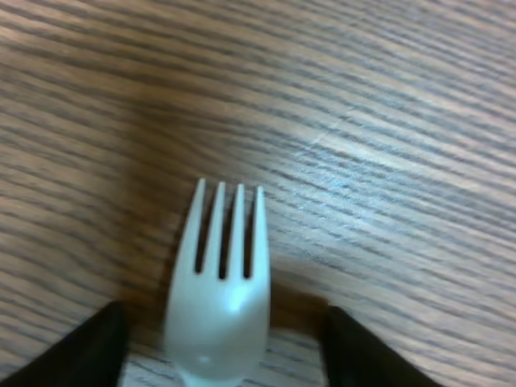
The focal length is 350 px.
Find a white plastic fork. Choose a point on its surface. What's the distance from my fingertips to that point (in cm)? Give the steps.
Where the fingertips would meet: pixel (222, 318), depth ~ 9.5 cm
White plastic fork: pixel (218, 307), depth ~ 8.9 cm
Ahead = object depth - fingertip depth = 8.9 - 9.5 = -0.6 cm
Right of the fingertips ~ -0.1 cm
Down from the fingertips ~ -0.5 cm
Total distance = sqrt(ahead**2 + right**2 + down**2) = sqrt((-0.6)**2 + (-0.1)**2 + (-0.5)**2) = 0.8 cm
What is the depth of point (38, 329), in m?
0.099
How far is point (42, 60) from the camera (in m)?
0.093
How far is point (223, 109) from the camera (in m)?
0.094
